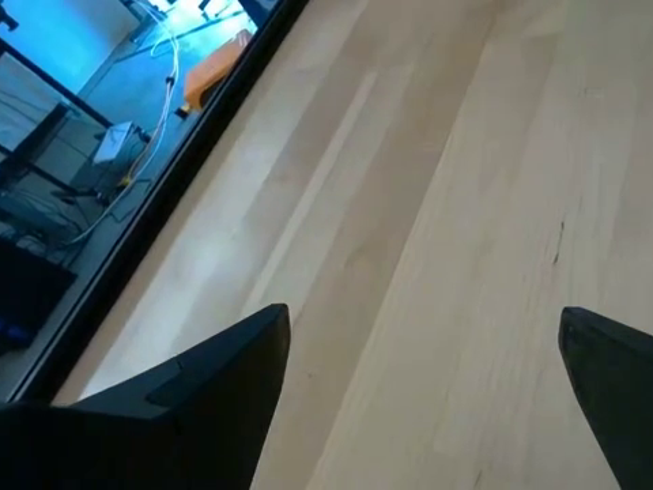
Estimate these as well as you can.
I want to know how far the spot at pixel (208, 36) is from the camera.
328.3 cm
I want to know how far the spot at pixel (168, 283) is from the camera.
33.3 cm
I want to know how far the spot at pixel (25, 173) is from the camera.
298.9 cm
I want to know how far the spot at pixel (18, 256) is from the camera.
237.6 cm
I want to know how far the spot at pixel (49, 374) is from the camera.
33.9 cm
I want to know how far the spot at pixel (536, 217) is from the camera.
18.8 cm
